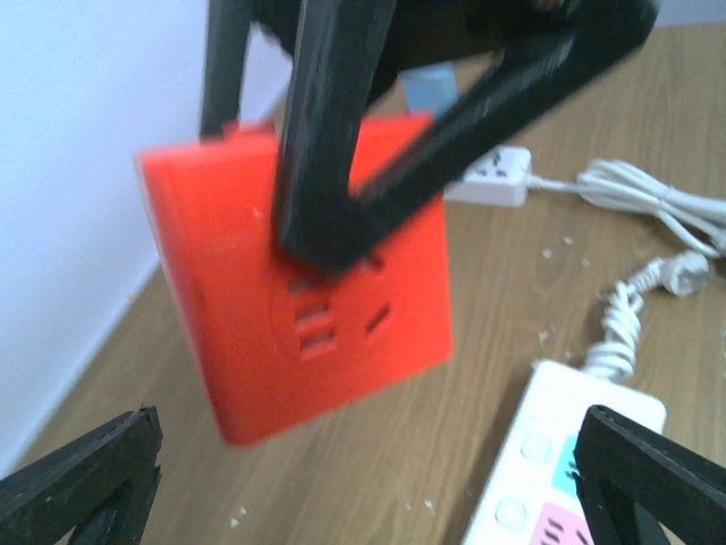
depth from camera for the cube at [301, 284]
I need it in inches.
Answer: 3 inches
From this vantage point, how far off is point [538, 346]? I need it in inches.
Answer: 14 inches
Point [499, 321] and point [120, 206]: how much farther off is the second one? I need it in inches.
Answer: 5 inches
Depth reading at point [281, 370]? I need it in inches.
Answer: 3 inches
Range to point [273, 244]? I need it in inches.
Answer: 3 inches
So how far is point [499, 321] from the cube at [301, 284]? I need it in inches.
Answer: 12 inches
Point [273, 244] is how far from point [281, 370]? I need it in inches.
Answer: 1 inch
